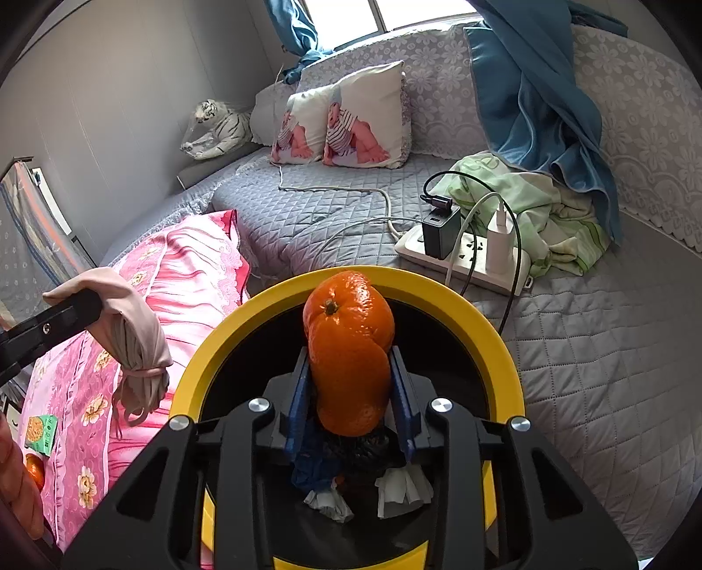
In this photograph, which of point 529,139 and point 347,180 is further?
point 347,180

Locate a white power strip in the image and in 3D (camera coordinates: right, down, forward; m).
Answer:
(465, 259), at (0.152, -0.034, 0.334)

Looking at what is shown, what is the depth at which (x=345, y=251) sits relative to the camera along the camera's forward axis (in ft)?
1.509

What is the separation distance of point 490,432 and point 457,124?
834 millimetres

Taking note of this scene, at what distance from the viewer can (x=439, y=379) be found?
0.211 m

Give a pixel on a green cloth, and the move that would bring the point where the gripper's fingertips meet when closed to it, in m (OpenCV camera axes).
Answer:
[549,206], offset (0.315, -0.161, 0.202)

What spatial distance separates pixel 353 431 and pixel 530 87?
0.667 m

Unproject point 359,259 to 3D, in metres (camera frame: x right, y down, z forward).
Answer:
(0.014, -0.041, 0.432)

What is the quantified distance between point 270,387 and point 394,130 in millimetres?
829

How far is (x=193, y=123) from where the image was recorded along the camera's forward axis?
1.499 metres

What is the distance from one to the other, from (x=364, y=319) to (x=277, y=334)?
183 mm

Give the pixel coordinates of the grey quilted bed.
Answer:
[592,351]

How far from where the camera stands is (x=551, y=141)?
1.200 feet

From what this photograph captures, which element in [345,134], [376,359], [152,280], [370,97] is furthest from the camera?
[345,134]

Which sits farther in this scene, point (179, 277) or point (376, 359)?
point (179, 277)

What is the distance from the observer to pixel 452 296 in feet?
0.650

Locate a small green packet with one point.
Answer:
(42, 432)

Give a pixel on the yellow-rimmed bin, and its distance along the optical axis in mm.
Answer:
(492,333), 166 mm

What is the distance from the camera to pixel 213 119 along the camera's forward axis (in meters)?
1.592

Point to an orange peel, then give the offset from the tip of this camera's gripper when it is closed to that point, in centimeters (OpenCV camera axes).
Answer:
(349,351), offset (-0.2, -1.3, -3.5)

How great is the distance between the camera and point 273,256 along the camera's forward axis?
592 mm

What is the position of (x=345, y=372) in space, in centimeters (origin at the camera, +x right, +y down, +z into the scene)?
(-0.2, 3.2, 9.4)

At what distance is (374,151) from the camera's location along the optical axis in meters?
0.761
